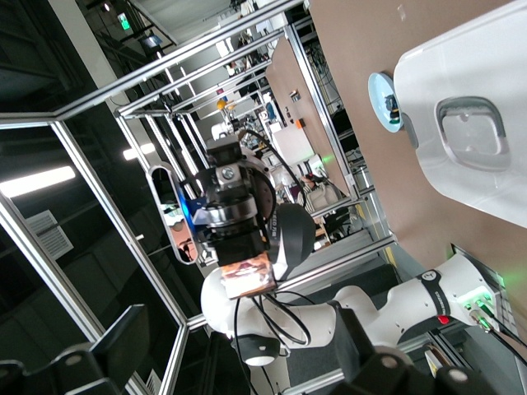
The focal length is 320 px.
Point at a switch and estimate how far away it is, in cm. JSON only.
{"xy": [247, 279], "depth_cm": 21.6}
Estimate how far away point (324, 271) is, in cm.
155.0
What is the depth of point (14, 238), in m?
0.918
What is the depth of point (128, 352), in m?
0.128
